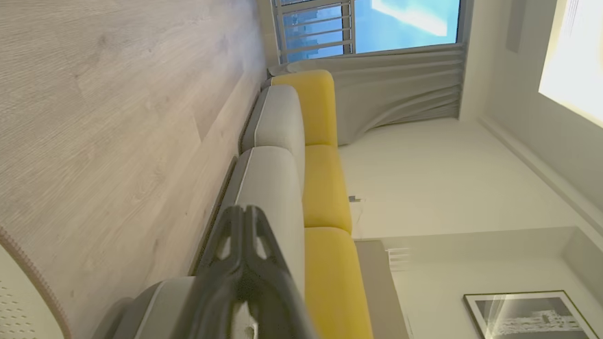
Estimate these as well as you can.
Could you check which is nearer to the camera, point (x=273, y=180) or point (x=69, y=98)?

Point (x=69, y=98).

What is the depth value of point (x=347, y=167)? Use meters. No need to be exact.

3.4 meters.

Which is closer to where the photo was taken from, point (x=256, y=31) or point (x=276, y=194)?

Point (x=276, y=194).

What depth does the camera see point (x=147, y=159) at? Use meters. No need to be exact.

0.9 meters.

